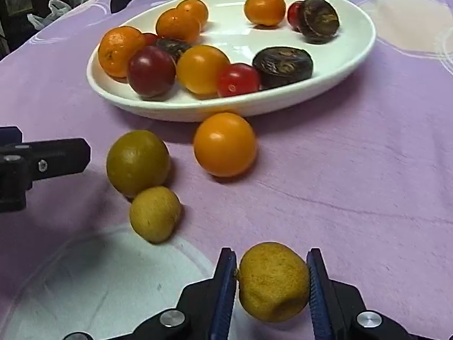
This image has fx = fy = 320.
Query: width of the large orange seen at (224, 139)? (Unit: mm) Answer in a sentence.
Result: The width across the large orange seen at (224, 139) works out to 35 millimeters.
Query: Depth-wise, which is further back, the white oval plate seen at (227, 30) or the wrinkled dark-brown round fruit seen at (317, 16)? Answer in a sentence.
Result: In terms of distance to the camera, between the white oval plate seen at (227, 30) and the wrinkled dark-brown round fruit seen at (317, 16) the larger belongs to the white oval plate.
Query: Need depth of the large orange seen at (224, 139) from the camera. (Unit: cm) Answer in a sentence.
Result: In camera coordinates, the large orange seen at (224, 139) has a depth of 16.7 centimeters.
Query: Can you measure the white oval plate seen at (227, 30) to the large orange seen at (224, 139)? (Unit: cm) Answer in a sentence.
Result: The Euclidean distance from the white oval plate seen at (227, 30) to the large orange seen at (224, 139) measures 20.3 centimeters.
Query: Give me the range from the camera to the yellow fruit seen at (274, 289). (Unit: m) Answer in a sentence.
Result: From the viewpoint of this photo, the yellow fruit seen at (274, 289) is 0.102 meters away.
